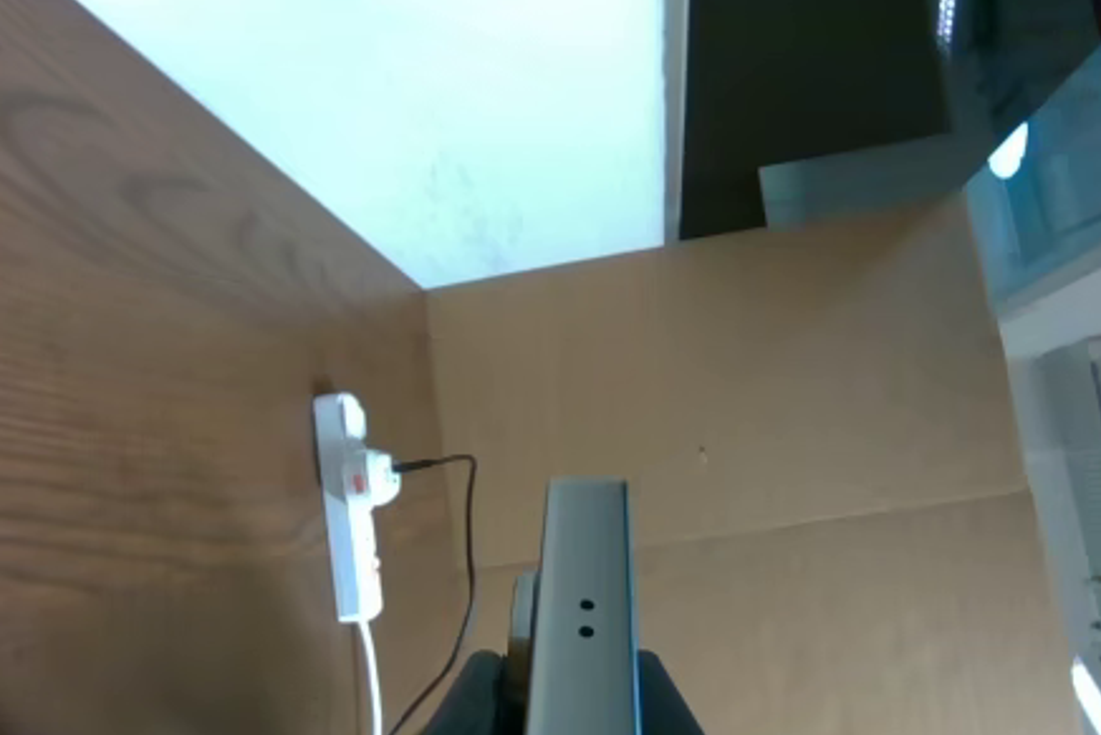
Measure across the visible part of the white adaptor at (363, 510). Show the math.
Real span ~ 20.6 cm
Edge pixels: (349, 394), (377, 614)
Apparent span = sqrt((377 - 349)**2 + (614 - 394)**2) = 222 px
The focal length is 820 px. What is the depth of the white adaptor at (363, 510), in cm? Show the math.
Distance = focal length * real span / apparent span = 820 * 20.6 / 222 = 76.1 cm
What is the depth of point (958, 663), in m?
1.027
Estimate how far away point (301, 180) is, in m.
0.793
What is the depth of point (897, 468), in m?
1.063
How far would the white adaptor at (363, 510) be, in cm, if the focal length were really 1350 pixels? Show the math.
Distance = focal length * real span / apparent span = 1350 * 20.6 / 222 = 125.3 cm
